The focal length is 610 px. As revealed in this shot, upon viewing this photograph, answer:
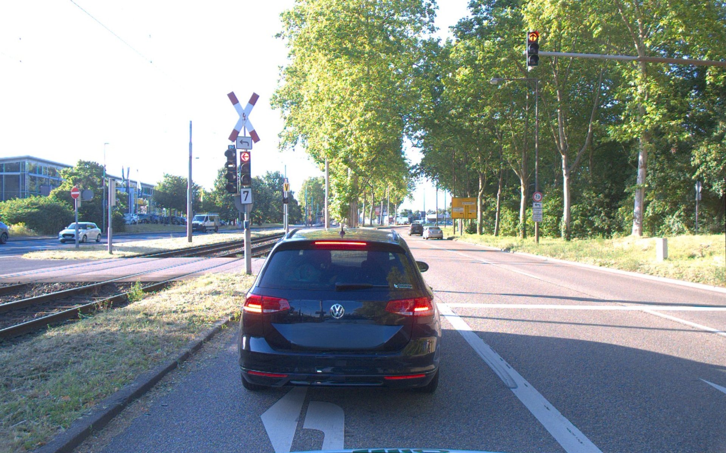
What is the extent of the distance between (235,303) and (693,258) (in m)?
16.8

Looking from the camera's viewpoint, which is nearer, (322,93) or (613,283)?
(613,283)

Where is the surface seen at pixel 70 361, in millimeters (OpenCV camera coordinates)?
(-2960, 1314, 6061)

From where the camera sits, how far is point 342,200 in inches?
1599

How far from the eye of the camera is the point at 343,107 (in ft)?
122

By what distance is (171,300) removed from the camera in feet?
35.9

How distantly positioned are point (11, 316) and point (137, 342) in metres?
5.20

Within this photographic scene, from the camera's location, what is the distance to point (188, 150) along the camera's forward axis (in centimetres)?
4251

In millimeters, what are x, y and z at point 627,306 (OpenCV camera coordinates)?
(5016, 1549, 11826)

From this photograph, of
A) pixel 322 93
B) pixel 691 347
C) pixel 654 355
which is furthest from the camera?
pixel 322 93

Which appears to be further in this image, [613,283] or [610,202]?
[610,202]

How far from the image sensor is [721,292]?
1482 centimetres

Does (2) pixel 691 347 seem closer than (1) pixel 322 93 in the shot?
Yes

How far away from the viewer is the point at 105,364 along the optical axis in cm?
597

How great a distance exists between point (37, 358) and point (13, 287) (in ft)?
31.1

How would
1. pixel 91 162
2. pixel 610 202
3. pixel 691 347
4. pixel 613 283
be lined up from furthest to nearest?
pixel 91 162 > pixel 610 202 > pixel 613 283 > pixel 691 347

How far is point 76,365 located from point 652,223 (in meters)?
43.3

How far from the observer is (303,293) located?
474cm

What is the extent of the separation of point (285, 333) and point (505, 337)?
4575 mm

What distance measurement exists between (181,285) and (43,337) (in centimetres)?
630

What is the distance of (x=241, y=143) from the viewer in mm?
15310

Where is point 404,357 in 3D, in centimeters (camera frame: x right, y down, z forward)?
(27, 98, 466)

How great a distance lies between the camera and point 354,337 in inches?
187
